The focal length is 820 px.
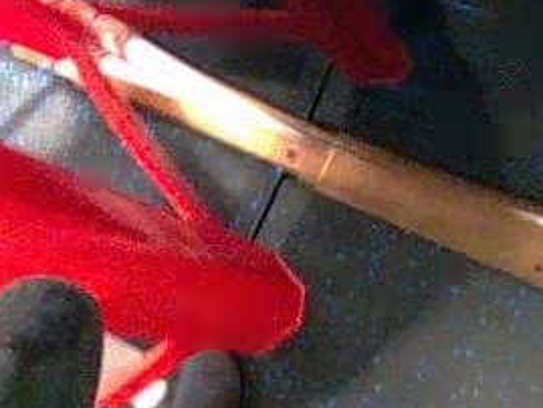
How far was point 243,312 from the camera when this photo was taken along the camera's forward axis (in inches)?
23.57

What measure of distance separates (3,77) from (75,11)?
120 mm

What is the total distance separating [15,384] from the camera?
71mm

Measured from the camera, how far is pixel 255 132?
77.4 centimetres

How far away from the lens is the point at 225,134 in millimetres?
766

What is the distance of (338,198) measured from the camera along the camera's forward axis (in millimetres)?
746

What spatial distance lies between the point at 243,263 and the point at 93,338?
0.509 metres

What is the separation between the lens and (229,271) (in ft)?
1.883

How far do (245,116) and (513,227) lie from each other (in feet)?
0.867

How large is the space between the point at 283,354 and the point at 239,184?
154mm

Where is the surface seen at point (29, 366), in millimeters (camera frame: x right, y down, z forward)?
(-22, 15, 74)

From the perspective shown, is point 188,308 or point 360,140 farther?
point 360,140

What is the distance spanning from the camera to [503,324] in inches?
24.73

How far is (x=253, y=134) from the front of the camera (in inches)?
30.43

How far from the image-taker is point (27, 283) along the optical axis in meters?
0.090

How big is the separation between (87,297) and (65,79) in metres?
0.743

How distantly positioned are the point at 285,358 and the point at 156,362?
5.06 inches

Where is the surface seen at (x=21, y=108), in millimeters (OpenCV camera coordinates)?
(-247, -94, 804)

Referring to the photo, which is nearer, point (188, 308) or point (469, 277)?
point (188, 308)

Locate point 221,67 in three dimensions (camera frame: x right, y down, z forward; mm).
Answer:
(-42, -111, 674)
